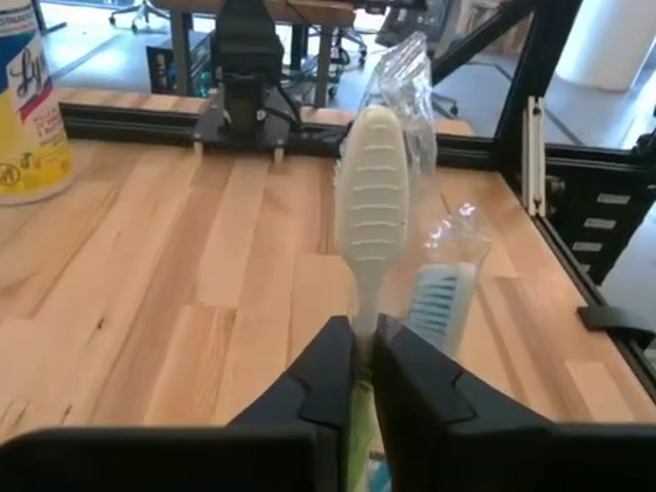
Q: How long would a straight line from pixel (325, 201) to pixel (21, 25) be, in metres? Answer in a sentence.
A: As the crow flies, pixel (325, 201) to pixel (21, 25) is 0.331 meters.
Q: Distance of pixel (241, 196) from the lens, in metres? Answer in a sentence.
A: The camera sees pixel (241, 196) at a depth of 0.508 meters.
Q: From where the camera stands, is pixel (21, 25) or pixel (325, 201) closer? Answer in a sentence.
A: Of pixel (21, 25) and pixel (325, 201), the shallower in depth is pixel (21, 25).
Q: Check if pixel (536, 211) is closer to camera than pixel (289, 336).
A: no
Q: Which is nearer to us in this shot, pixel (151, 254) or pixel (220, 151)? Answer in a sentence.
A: Weighing pixel (151, 254) against pixel (220, 151) for camera distance, the nearer is pixel (151, 254).
